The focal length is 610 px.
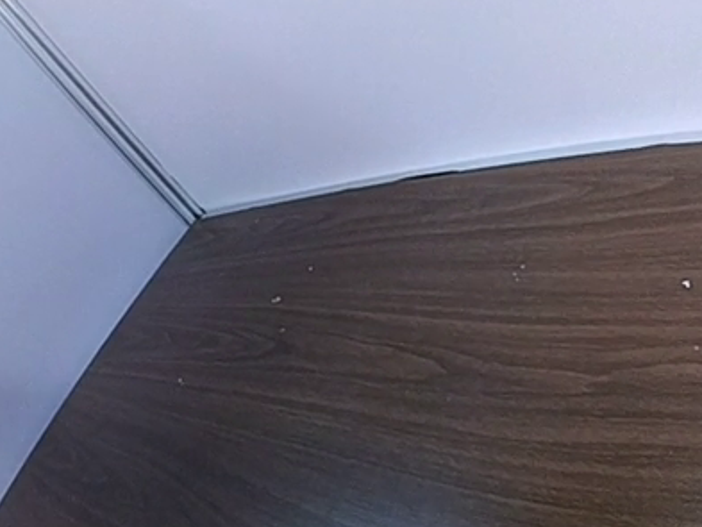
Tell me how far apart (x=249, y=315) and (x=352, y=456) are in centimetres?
26.9

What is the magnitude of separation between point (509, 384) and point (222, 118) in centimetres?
58.1

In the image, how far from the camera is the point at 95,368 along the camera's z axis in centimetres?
80.7

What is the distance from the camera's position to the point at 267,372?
22.01 inches

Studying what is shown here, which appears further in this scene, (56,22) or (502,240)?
(56,22)

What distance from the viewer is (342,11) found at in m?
0.588

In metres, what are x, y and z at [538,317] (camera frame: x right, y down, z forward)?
(0.134, 0.037, 0.419)

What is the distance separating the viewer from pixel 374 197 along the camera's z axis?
2.243 feet

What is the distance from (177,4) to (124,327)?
45.7cm

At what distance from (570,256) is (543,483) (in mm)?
188

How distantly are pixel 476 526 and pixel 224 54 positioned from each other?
2.006ft

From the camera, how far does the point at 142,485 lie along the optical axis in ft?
1.785

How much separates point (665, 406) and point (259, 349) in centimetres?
39.1

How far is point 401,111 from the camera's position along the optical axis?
65.3 centimetres

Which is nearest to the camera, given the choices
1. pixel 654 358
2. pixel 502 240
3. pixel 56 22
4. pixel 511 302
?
pixel 654 358

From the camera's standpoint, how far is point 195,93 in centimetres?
79.8

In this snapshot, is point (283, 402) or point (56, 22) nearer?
point (283, 402)

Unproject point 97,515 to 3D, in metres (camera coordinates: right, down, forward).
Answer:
(-0.265, 0.254, 0.551)

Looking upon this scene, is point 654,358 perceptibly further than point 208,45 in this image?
No

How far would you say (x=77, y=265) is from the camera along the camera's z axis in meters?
0.895

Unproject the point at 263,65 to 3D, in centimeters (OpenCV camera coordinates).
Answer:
(-10.5, -23.9, 70.0)

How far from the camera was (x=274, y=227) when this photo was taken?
0.780 meters

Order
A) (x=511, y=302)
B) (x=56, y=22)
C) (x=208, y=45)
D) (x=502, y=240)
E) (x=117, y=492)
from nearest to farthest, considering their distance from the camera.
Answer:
(x=511, y=302)
(x=502, y=240)
(x=117, y=492)
(x=208, y=45)
(x=56, y=22)
